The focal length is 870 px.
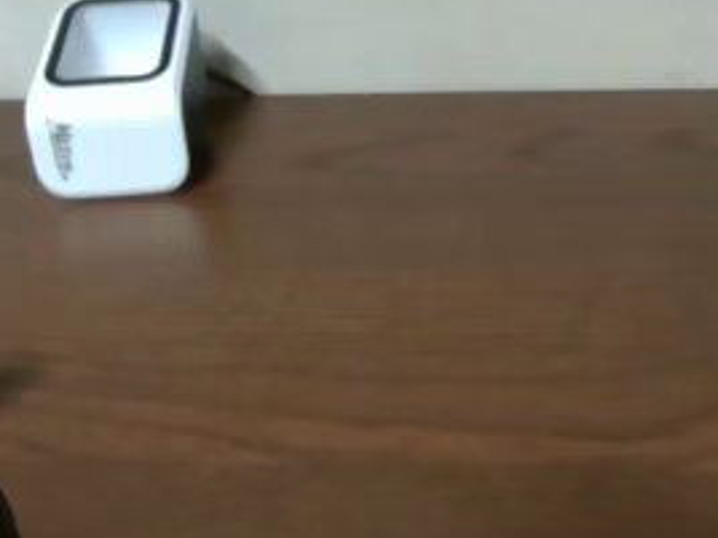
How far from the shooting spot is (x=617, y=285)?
0.399 metres

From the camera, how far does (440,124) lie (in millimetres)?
556

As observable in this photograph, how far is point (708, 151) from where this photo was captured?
19.51 inches

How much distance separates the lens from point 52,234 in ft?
1.606

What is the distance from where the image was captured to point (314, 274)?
0.431 m

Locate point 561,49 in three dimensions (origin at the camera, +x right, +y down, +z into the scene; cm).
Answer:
(13.5, -14.6, 56.2)

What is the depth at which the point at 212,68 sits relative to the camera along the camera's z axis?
615 mm

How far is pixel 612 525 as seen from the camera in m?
0.289

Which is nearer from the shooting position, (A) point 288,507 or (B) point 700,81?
(A) point 288,507

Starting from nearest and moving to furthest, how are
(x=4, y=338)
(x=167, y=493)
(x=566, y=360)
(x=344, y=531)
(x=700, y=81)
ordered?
(x=344, y=531) → (x=167, y=493) → (x=566, y=360) → (x=4, y=338) → (x=700, y=81)

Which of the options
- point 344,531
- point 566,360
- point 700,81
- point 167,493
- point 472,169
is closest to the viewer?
point 344,531

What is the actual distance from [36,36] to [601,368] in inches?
18.48

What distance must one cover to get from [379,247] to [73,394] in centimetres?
15.9

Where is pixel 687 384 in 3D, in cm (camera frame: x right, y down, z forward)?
(13.2, 4.6, 34.0)

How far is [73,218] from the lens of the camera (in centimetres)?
50.1

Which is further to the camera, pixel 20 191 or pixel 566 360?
pixel 20 191

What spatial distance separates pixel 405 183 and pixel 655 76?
199 mm

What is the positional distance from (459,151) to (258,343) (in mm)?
200

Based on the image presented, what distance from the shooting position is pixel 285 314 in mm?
406

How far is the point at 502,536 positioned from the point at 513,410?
2.36 inches

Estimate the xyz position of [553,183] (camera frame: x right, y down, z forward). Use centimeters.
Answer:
(11.0, -4.8, 48.0)

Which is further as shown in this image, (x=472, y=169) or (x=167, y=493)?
(x=472, y=169)

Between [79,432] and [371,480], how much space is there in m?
0.121
